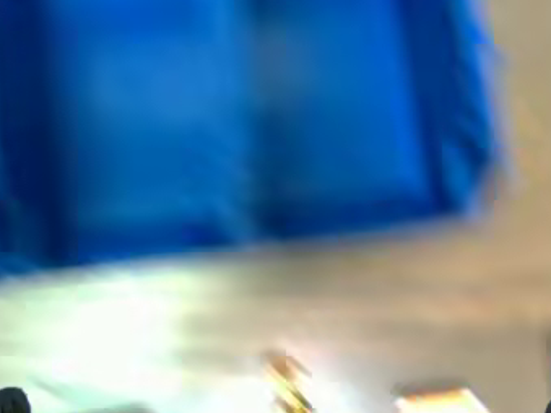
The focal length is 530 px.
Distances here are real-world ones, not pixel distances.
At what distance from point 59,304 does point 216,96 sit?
13.6 cm

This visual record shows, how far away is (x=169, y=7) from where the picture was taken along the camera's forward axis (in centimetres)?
28.9

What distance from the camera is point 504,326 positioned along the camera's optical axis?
10.83 inches

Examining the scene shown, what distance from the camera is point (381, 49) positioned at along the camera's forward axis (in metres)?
0.295

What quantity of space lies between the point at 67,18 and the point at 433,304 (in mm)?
246

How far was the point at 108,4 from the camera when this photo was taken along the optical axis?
0.287 metres

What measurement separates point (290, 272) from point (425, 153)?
9.6 centimetres

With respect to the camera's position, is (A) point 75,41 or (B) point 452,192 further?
(A) point 75,41

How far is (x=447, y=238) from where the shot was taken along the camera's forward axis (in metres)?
0.283

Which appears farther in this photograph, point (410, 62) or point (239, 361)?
point (410, 62)

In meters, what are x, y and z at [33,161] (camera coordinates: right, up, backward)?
(-0.113, 0.021, -0.246)

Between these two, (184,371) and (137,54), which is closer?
(184,371)

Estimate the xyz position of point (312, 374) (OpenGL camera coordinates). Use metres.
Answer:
(0.019, -0.086, -0.266)

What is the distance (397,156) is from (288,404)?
0.142 meters

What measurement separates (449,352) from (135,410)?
0.538ft

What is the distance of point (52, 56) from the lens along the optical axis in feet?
0.919

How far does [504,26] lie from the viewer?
30.5 cm

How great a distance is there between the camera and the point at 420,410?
265 mm

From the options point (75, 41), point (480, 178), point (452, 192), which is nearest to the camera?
point (480, 178)

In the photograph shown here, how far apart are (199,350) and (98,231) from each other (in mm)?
79

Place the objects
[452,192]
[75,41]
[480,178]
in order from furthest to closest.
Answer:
[75,41] → [452,192] → [480,178]

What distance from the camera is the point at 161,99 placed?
282mm

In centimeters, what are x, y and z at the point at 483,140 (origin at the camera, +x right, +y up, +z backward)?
(9.0, 2.8, -23.0)
